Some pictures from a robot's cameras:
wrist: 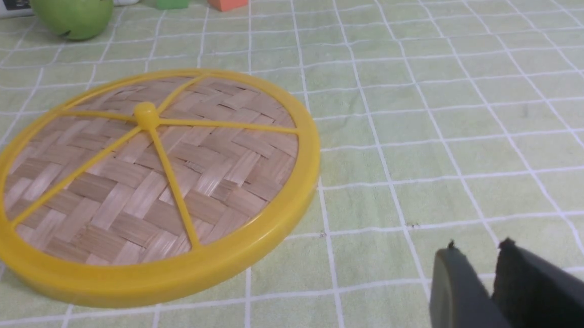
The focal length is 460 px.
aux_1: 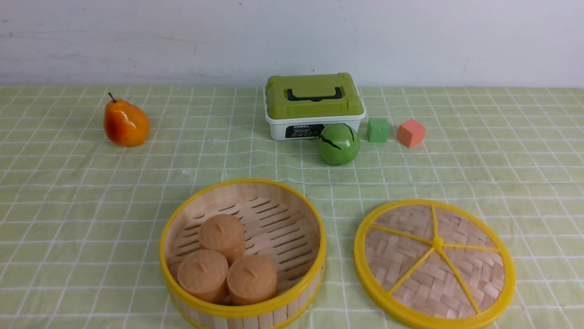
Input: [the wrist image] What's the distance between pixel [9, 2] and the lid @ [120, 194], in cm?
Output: 39.6 cm
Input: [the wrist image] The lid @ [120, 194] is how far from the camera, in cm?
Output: 27.5 cm
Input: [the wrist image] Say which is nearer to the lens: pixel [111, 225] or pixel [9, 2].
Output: pixel [111, 225]
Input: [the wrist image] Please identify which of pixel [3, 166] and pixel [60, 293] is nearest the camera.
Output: pixel [60, 293]
